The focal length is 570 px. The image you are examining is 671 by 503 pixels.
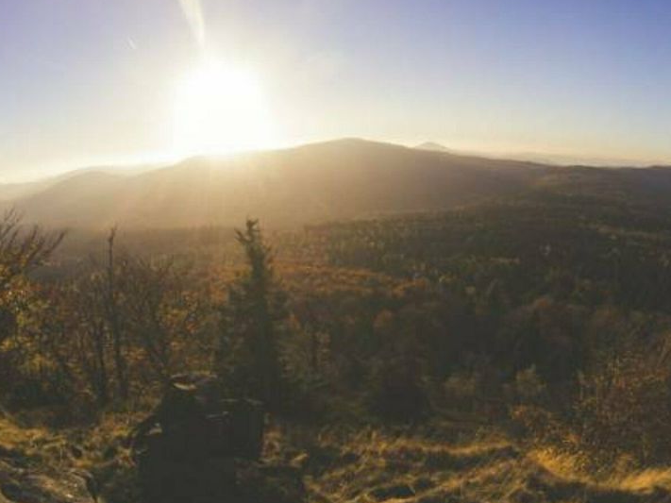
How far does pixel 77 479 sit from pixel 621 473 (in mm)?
12230

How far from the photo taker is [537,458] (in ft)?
49.7

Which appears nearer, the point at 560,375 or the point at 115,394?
the point at 115,394

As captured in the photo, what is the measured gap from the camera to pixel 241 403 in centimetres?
1612

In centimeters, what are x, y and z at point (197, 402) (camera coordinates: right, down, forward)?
(-375, 413, 1539)

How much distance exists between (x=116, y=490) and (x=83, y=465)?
1666 millimetres

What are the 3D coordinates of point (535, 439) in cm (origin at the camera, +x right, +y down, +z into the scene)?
(715, 675, 2042)

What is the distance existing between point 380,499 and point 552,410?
28.1 m

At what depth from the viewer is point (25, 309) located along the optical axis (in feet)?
70.2

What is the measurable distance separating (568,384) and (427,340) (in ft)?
66.0

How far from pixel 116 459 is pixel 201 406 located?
252cm

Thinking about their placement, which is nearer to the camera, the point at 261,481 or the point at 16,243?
the point at 261,481

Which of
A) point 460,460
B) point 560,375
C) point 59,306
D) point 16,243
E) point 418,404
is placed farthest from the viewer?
point 560,375

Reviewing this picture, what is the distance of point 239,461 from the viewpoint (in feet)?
45.7

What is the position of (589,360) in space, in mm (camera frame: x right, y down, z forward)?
(23783, 10338, 53803)

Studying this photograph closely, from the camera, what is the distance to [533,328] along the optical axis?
65.8 m

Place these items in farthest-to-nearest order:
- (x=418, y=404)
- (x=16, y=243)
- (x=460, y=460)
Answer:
1. (x=418, y=404)
2. (x=16, y=243)
3. (x=460, y=460)

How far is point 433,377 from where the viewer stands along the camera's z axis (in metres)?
55.1

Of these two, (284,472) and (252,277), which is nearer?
(284,472)

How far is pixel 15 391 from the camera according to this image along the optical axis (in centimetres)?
2430

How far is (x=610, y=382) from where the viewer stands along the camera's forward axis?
26184mm

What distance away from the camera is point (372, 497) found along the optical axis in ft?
49.5

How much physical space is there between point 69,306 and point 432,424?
1053 inches
